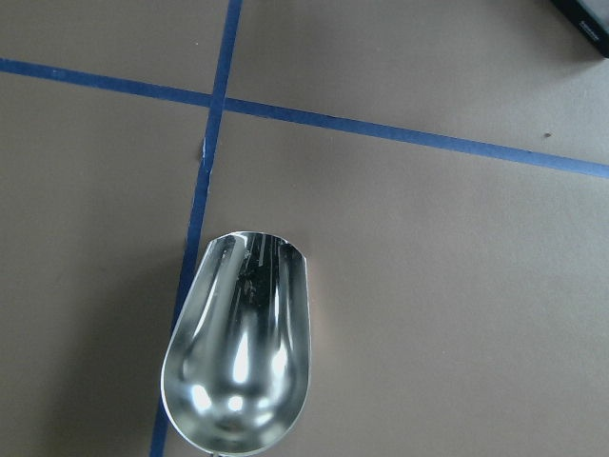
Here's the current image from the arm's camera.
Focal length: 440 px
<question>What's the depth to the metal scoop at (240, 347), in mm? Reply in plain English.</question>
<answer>That's 305 millimeters.</answer>
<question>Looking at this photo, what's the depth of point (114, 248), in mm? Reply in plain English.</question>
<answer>Maybe 329 millimeters.</answer>
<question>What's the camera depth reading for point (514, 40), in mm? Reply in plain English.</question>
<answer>It's about 352 millimeters away.</answer>
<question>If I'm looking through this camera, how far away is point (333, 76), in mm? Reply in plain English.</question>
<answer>Its depth is about 342 millimeters.</answer>
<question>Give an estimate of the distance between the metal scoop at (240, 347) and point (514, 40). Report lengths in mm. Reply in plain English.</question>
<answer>319 millimeters or so.</answer>
